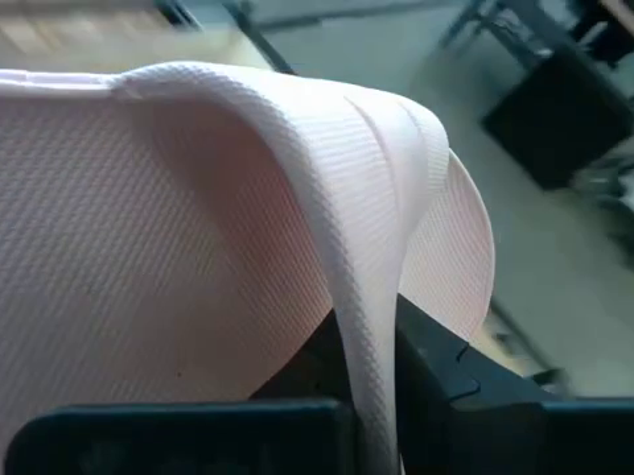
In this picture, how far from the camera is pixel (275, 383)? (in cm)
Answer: about 6.2 centimeters
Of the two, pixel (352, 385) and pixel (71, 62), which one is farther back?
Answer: pixel (71, 62)
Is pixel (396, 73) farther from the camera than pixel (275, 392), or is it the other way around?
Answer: pixel (396, 73)
